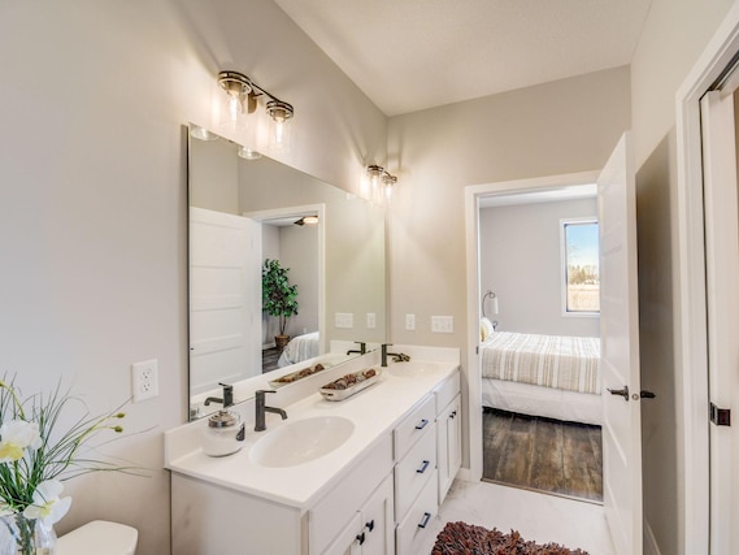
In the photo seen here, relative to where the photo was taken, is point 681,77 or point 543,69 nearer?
point 681,77

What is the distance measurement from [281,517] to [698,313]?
1486 mm

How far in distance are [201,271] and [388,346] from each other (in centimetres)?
167

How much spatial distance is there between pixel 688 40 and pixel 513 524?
240cm

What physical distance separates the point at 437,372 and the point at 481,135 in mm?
1639

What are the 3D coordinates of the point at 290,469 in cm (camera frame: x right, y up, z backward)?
(-25, -60, -116)

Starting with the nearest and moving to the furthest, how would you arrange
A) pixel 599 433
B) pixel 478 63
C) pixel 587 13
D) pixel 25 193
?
pixel 25 193, pixel 587 13, pixel 478 63, pixel 599 433

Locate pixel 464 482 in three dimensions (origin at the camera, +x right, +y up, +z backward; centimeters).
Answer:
(66, -142, -252)

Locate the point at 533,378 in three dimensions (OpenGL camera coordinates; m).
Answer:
(1.58, -0.98, -3.48)

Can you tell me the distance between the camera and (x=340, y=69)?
7.45 ft

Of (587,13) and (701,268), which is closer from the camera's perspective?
(701,268)

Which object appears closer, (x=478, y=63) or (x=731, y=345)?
(x=731, y=345)

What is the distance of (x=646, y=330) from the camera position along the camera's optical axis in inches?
73.9

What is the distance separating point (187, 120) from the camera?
4.33ft

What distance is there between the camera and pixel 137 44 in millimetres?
1165

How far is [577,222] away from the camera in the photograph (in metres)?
5.39

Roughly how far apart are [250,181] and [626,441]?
1958 mm

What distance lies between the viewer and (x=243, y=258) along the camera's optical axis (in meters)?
1.54

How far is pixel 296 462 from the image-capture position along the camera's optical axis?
1507 millimetres

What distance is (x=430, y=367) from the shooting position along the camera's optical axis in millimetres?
2465

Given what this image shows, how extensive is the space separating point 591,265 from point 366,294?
14.4 feet

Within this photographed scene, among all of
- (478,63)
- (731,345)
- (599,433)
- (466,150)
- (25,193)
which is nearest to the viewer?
(25,193)

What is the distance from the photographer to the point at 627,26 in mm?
1856
